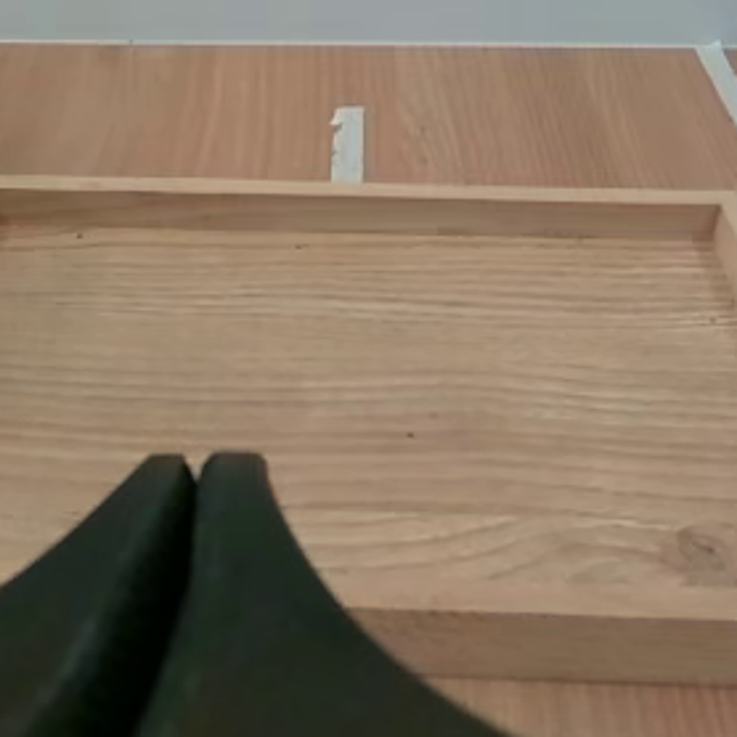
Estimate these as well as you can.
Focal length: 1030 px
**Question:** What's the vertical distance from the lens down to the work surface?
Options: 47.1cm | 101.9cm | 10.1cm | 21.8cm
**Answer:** 21.8cm

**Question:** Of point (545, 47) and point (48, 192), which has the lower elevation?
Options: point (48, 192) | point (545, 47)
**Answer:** point (545, 47)

